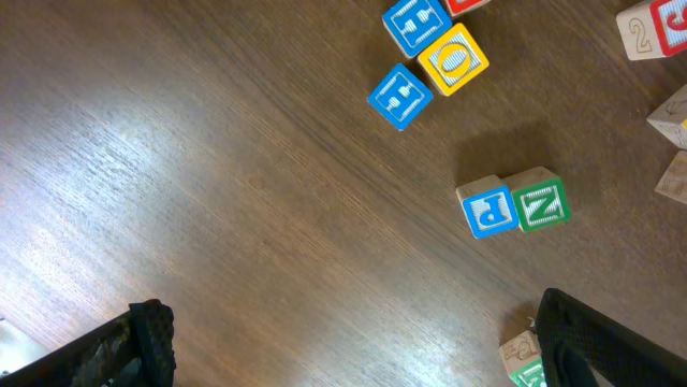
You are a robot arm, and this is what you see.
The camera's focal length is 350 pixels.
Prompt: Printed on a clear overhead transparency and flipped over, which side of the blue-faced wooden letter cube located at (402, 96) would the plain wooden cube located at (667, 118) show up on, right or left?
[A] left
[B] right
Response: [A]

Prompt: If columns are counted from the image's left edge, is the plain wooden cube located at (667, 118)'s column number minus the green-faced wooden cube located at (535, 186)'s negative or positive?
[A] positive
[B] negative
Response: [A]

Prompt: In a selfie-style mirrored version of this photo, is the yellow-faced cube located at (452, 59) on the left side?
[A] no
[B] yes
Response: [B]

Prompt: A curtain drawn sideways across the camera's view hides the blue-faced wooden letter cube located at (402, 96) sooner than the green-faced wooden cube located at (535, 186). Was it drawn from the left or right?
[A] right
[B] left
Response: [B]

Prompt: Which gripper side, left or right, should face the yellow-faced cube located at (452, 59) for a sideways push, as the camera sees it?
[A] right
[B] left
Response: [A]

